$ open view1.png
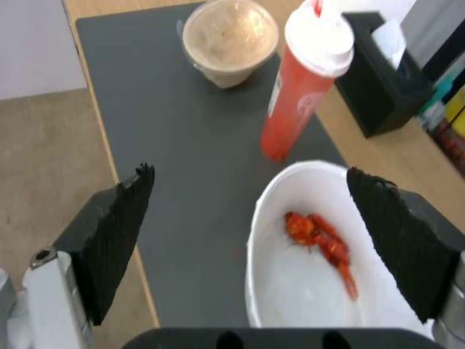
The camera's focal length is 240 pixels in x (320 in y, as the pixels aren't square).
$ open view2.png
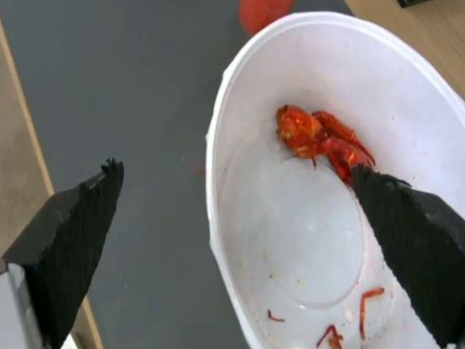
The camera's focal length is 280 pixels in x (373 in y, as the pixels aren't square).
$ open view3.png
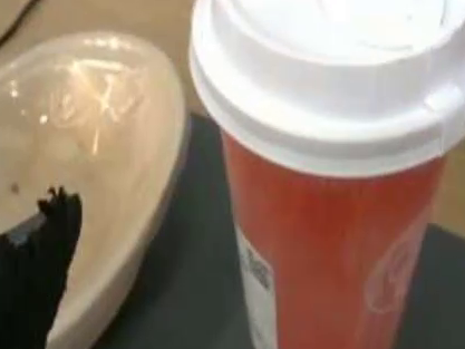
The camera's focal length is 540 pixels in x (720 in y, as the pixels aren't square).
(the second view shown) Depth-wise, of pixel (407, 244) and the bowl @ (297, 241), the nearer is pixel (407, 244).
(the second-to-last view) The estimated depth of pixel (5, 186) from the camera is 87.6 cm.
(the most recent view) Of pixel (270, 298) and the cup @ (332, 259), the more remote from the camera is pixel (270, 298).
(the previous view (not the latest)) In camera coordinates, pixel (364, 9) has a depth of 39.8 cm.
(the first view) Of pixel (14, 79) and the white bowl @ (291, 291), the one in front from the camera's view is the white bowl @ (291, 291).
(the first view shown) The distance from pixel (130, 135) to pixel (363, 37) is 49.1 cm.
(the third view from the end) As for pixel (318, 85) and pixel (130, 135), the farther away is pixel (130, 135).
